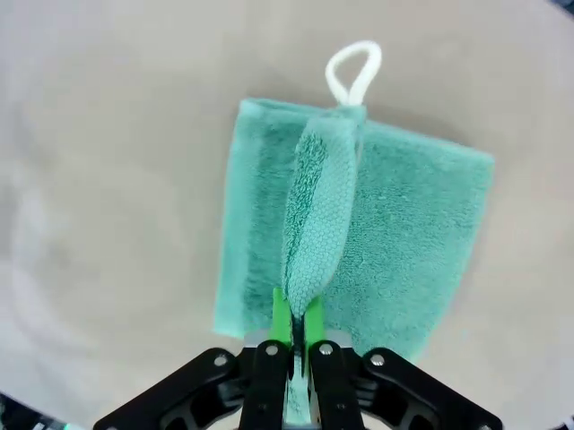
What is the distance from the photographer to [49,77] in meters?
0.171

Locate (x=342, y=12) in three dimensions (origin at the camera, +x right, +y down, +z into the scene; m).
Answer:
(0.032, -0.126, 0.165)

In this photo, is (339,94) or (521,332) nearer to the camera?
(339,94)

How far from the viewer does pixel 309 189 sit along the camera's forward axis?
0.123 metres

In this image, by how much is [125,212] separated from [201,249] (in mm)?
62

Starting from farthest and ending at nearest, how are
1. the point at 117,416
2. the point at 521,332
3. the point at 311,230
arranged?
the point at 521,332 → the point at 311,230 → the point at 117,416

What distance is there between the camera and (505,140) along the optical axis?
0.632 feet

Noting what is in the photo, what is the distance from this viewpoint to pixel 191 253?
0.225m

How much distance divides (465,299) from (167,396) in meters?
0.249

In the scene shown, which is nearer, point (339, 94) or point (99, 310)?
point (339, 94)

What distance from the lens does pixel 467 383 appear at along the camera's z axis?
0.294m

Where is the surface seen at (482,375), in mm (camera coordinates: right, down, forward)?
(217, 172, 290)

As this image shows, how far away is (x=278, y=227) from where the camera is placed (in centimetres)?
20.9

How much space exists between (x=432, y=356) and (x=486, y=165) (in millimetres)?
184

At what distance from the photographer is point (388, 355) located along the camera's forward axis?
97 millimetres

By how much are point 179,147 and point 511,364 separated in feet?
1.313

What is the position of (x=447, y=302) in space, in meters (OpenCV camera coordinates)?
(0.130, 0.065, 0.237)

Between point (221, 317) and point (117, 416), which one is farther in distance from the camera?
point (221, 317)

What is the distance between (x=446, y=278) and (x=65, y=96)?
311 millimetres

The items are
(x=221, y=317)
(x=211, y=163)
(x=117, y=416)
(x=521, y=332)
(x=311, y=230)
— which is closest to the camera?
(x=117, y=416)

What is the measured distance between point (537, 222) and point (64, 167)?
379mm

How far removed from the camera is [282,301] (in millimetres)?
132

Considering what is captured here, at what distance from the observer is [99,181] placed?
0.666ft
